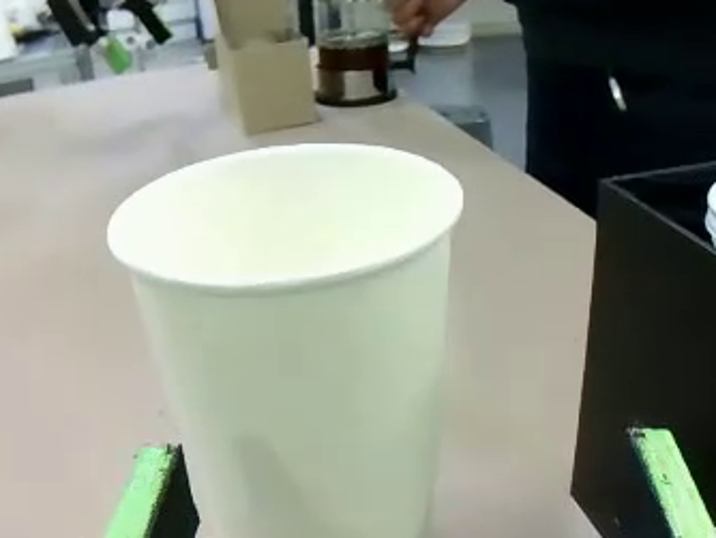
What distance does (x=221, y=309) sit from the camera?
16.0 centimetres

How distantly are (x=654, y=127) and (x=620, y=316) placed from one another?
1.605 feet

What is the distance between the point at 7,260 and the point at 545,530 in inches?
18.05

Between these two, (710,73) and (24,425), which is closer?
(24,425)

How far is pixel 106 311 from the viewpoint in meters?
0.490

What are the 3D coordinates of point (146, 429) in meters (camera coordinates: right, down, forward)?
(-0.106, 0.081, 0.379)

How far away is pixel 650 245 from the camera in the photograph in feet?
0.754

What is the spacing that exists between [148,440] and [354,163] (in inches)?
8.65

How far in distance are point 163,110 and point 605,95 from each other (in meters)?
0.522

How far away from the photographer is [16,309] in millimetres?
500

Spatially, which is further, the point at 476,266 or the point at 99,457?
the point at 476,266

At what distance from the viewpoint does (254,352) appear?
165mm

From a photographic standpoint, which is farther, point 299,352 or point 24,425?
point 24,425

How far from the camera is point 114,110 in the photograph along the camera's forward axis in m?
0.956

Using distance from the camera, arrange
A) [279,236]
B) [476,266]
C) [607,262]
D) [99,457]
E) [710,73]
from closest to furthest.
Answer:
[279,236] < [607,262] < [99,457] < [476,266] < [710,73]

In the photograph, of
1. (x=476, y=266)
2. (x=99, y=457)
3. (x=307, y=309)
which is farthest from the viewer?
(x=476, y=266)

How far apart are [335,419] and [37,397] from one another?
289 millimetres

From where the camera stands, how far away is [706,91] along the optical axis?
649 millimetres

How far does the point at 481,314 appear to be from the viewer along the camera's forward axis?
45.7 centimetres

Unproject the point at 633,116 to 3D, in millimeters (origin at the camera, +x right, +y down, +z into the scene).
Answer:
(257, -142, 692)

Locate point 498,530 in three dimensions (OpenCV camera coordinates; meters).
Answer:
(0.057, 0.107, 0.304)

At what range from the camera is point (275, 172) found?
21.7 cm

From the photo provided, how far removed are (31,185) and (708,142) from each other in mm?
652
